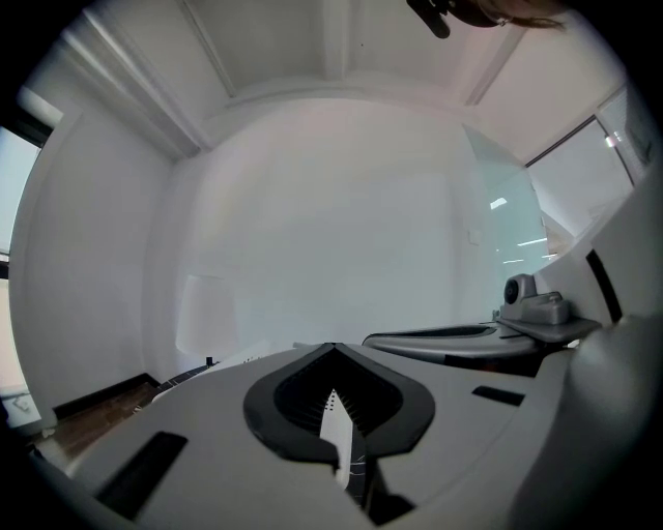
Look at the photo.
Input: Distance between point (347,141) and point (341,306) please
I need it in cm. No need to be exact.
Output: Approximately 98 centimeters.
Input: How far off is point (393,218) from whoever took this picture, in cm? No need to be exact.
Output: Depth: 76 centimeters.
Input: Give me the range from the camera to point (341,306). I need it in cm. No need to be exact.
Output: It's about 73 centimeters away.
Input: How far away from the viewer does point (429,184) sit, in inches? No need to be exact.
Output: Somewhere near 31 inches.
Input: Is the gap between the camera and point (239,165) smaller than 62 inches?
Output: Yes.
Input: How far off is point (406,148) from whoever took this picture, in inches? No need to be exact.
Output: Maybe 32 inches.
